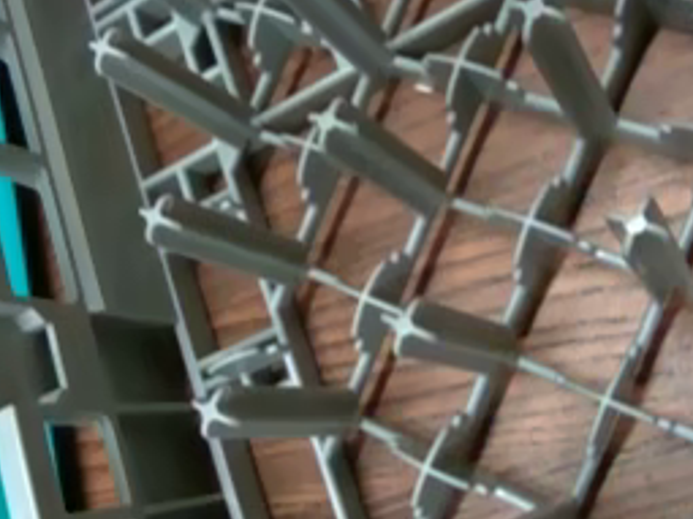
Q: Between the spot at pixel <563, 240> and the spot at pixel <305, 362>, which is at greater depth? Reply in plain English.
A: That's the spot at pixel <305, 362>.
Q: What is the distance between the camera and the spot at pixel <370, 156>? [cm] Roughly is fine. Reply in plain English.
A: About 23 cm from the camera.
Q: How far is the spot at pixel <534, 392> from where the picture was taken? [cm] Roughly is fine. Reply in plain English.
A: 27 cm from the camera.
